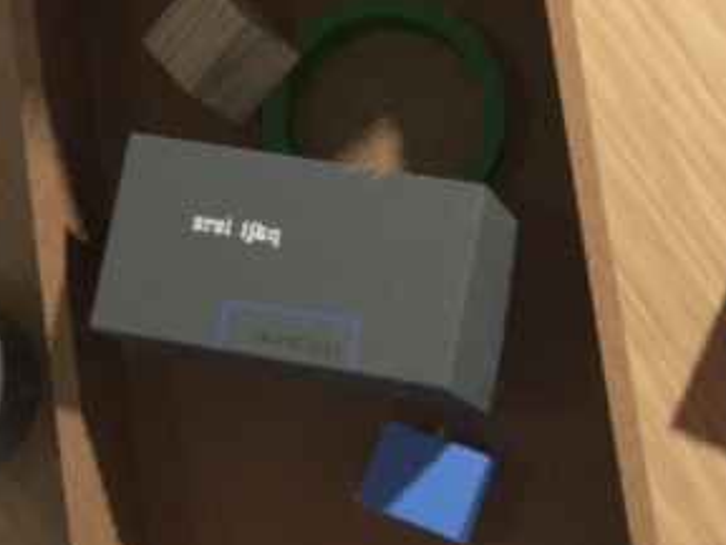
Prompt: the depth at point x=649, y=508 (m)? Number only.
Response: 0.677

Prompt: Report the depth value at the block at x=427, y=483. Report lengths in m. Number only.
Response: 0.717

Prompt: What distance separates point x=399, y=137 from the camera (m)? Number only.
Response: 0.783

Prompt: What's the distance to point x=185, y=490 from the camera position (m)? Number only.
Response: 0.773

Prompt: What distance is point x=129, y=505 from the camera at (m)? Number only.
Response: 0.756

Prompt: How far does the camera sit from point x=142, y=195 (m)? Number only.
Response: 0.693

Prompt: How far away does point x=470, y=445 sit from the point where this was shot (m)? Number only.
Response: 0.761

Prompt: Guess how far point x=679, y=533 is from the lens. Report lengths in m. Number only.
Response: 0.748

